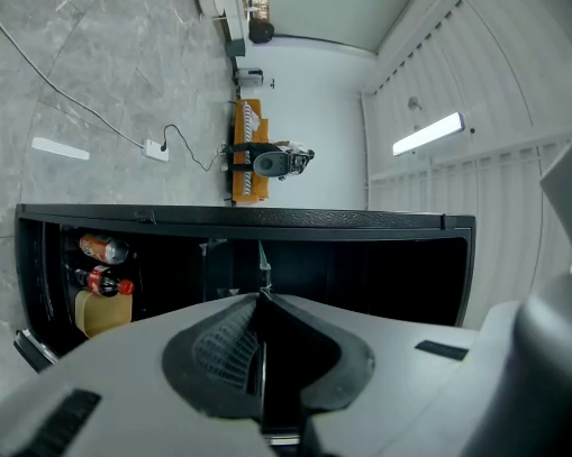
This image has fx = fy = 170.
What is the distance between the camera and the spot at pixel [262, 225]?
Answer:
0.16 m
Give me the range from the camera to the spot at pixel [266, 202].
Answer:
3.02 m
what is distance between the spot at pixel [199, 183] and the spot at pixel [402, 182]
Answer:
2.95 m
Is distance camera to the spot at pixel [199, 183] smaller than 2.4 m? (yes/no)
Answer:
yes
Is the spot at pixel [365, 204] farther from the camera than the spot at pixel [402, 182]? (yes/no)
Answer:
yes
What is the depth value of the spot at pixel [409, 174]?
Answer:
2.29 m
The spot at pixel [229, 94] — depth?
Answer:
2.25 m
